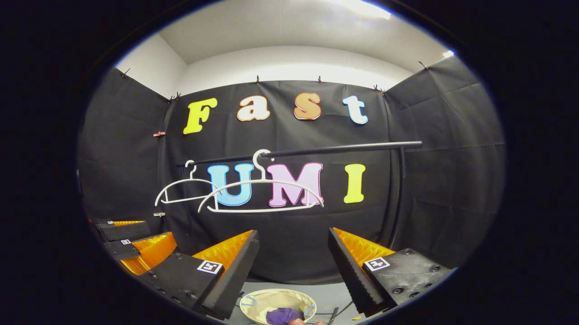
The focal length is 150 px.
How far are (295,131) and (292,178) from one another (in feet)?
1.173

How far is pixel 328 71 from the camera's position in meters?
1.087

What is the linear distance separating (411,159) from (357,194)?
1.650 feet

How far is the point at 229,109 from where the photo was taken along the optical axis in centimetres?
91.0

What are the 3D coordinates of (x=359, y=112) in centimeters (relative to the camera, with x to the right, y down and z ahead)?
(54.5, -48.2, 97.6)

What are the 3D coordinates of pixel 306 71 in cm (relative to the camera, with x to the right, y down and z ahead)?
(14.7, -99.4, 106.2)

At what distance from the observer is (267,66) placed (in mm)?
1057

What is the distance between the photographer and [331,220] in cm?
85.8

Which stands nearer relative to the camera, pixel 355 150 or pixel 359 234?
pixel 355 150

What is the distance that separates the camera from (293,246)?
2.705 ft

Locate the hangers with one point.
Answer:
(181,189)

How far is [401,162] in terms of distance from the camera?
0.250 m

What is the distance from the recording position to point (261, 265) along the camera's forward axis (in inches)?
31.96

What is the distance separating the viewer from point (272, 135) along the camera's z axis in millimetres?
933

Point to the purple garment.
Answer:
(279,315)

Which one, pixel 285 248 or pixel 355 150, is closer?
pixel 355 150

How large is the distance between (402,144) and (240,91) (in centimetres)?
112.4

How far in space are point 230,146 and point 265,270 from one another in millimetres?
1085
